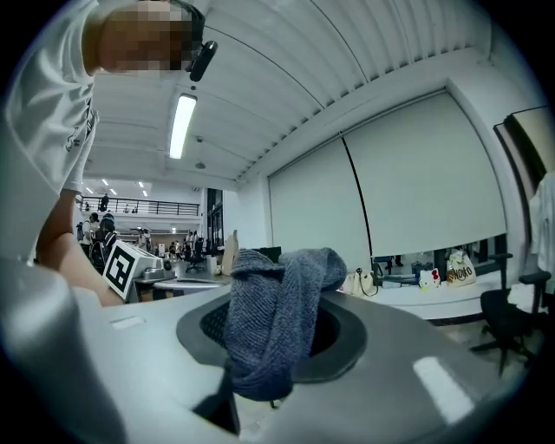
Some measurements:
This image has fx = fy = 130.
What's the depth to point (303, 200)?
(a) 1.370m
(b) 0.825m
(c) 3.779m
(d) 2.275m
d
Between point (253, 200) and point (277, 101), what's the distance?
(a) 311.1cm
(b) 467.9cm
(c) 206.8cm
c
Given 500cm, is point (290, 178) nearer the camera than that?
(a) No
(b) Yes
b
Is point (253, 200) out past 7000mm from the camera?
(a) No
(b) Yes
a
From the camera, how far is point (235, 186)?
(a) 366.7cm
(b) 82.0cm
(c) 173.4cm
a
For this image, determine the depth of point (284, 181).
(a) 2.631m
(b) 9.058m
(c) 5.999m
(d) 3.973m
a
